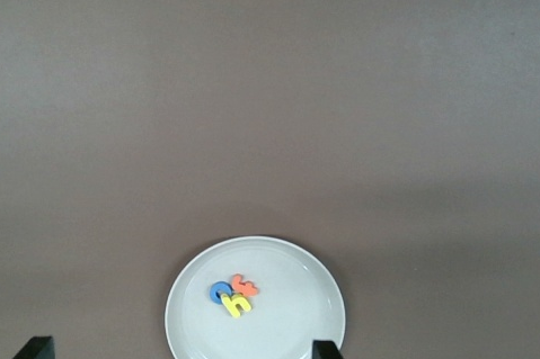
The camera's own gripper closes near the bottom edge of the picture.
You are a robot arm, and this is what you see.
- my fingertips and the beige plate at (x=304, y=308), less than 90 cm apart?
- Yes.
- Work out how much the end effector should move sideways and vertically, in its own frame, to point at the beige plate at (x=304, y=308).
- Right 11.5 cm and down 11.3 cm.
